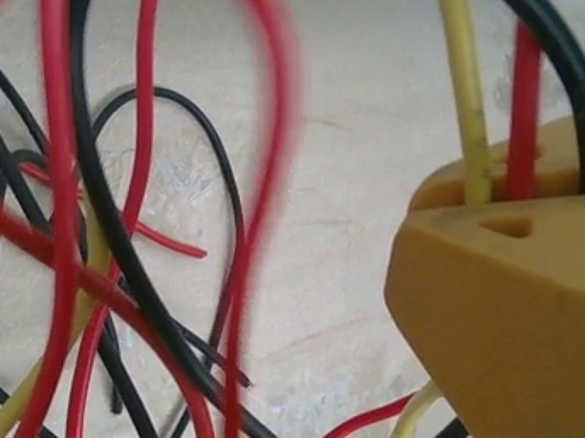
[request] Please tell me the depth of pixel (186, 140) as seen from the camera.
(A) 9.3 in (B) 17.1 in
[reply] (A) 9.3 in
[request] What distance is pixel (522, 158) from the camera at?
(A) 1.6 in (B) 3.2 in
[reply] (B) 3.2 in
[request] From this vantage point, how far off is pixel (582, 33)?
(A) 43.3 in (B) 22.3 in
[reply] (B) 22.3 in
[request] Now find how far pixel (414, 31) is from pixel (65, 415).
(A) 5.4 in (B) 10.5 in (C) 20.4 in
[reply] (B) 10.5 in
[request] What's the difference between how far pixel (65, 415) is and how far pixel (402, 243) is from the camera?
(A) 18.6 in (B) 4.1 in (C) 8.8 in
[reply] (B) 4.1 in
[request] Pixel (402, 243) is how far from pixel (582, 33)?
(A) 2.2 in (B) 4.7 in (C) 21.6 in (D) 10.1 in
[reply] (C) 21.6 in
